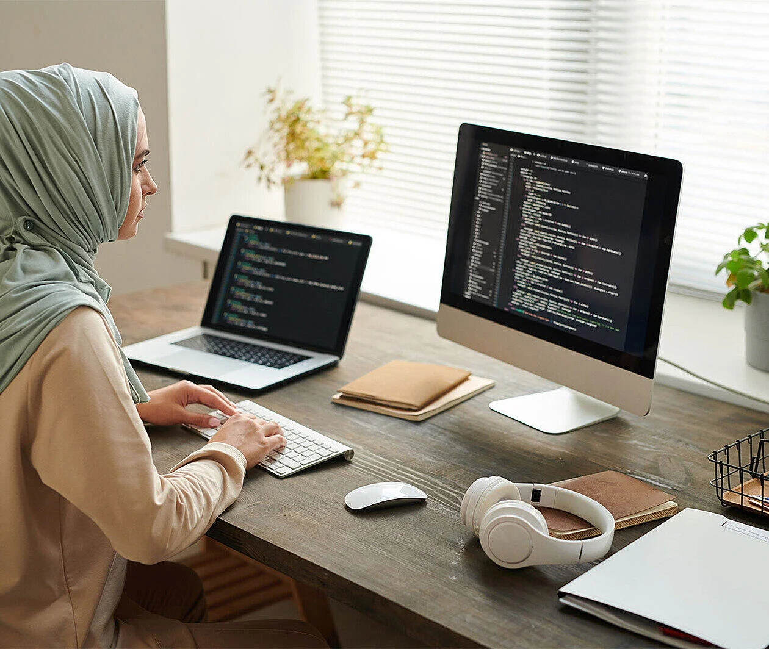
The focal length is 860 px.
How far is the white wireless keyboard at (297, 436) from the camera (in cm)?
132.3
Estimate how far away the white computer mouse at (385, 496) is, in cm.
118.1
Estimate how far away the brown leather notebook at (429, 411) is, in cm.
153.5
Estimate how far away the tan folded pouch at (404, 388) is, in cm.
156.7
